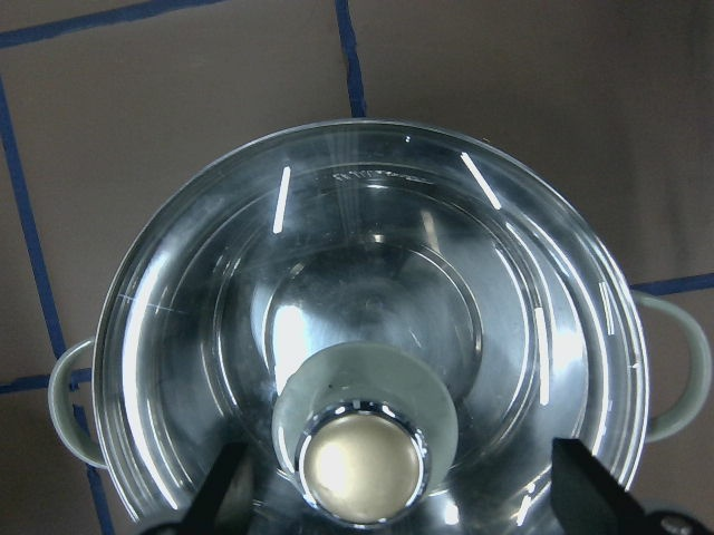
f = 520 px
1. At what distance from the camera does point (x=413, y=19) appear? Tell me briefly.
Depth: 13.1 inches.
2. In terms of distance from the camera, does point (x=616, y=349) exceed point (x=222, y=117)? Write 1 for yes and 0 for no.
0
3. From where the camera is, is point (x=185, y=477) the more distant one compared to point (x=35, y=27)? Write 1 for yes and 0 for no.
0
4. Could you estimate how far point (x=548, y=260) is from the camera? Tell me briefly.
It's about 9.2 inches away.
